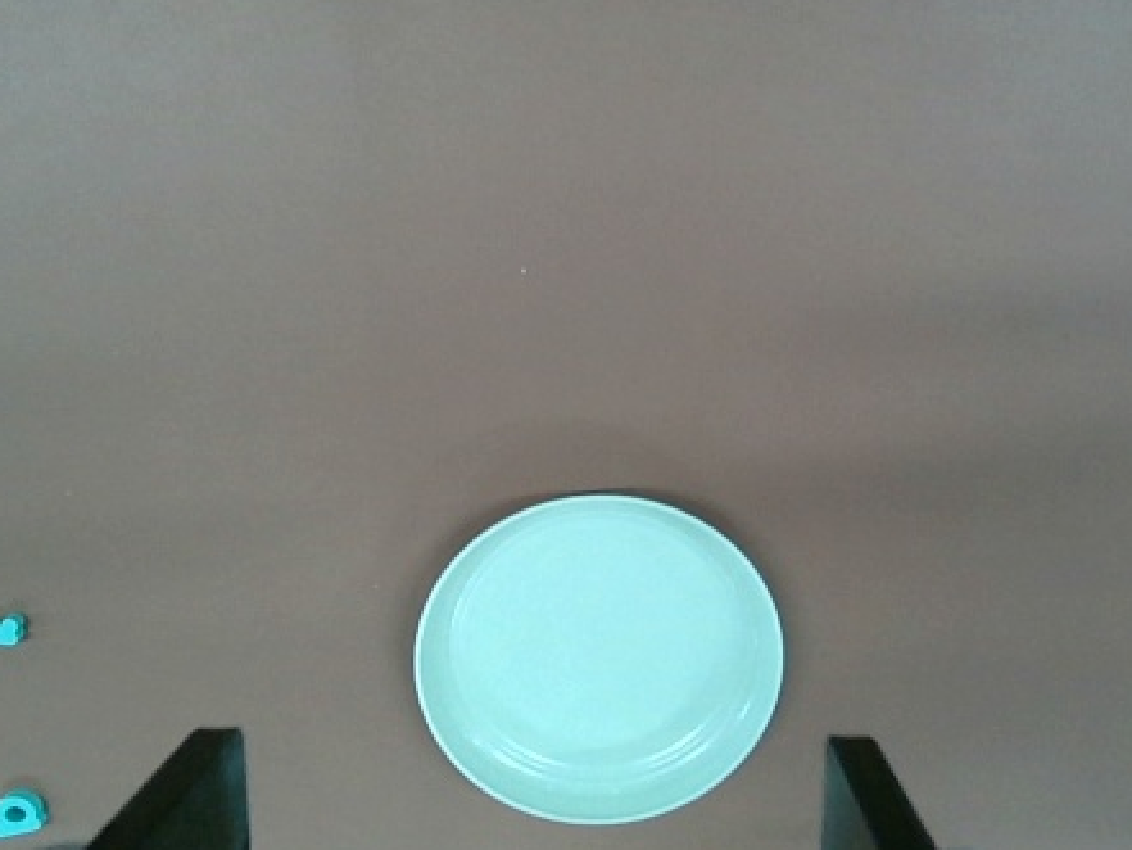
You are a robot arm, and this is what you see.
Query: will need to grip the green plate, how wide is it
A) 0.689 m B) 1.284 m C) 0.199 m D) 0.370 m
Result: C
